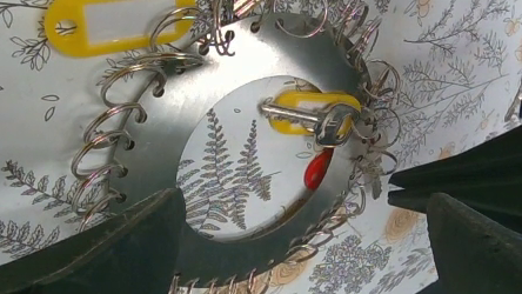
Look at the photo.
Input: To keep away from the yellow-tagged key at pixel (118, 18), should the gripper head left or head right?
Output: right
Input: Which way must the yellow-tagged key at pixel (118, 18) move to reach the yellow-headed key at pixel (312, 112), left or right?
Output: right
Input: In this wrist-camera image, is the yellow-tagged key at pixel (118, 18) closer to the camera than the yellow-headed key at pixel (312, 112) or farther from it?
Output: closer
